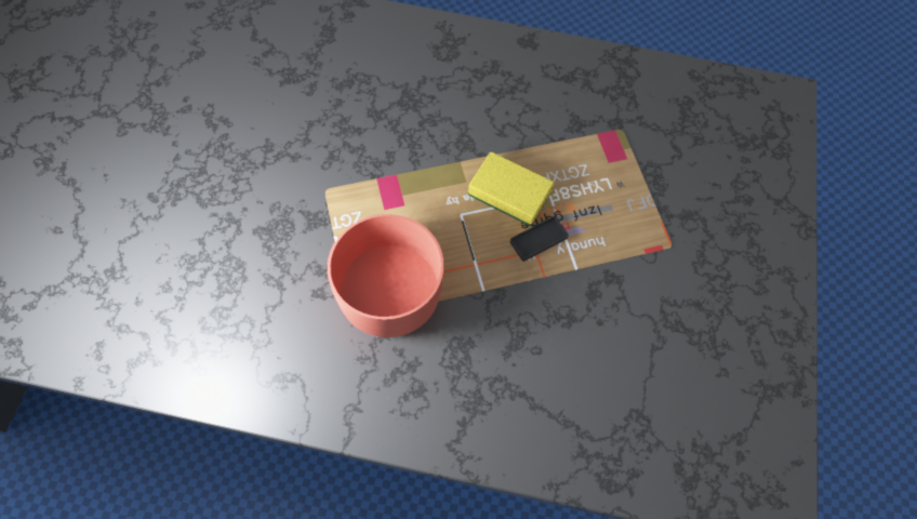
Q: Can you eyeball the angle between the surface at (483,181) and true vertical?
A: 90 degrees
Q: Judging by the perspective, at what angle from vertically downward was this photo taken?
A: 25 degrees
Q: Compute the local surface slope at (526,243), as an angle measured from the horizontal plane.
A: 0 degrees
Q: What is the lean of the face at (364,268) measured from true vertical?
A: 90 degrees
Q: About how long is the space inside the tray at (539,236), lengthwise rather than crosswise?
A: 0.077 metres
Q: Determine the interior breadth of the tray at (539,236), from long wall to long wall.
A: 0.035 metres
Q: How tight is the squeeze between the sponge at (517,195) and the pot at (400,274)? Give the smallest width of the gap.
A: 0.118 metres
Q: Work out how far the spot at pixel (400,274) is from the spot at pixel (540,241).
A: 0.211 metres
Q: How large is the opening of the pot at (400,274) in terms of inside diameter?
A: 0.146 metres
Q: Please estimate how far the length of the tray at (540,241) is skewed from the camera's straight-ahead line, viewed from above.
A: 56 degrees
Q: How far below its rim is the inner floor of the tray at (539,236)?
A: 0.008 metres
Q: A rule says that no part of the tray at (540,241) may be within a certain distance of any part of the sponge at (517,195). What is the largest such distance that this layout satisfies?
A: 0.005 metres
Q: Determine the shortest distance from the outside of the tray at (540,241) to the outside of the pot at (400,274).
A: 0.117 metres
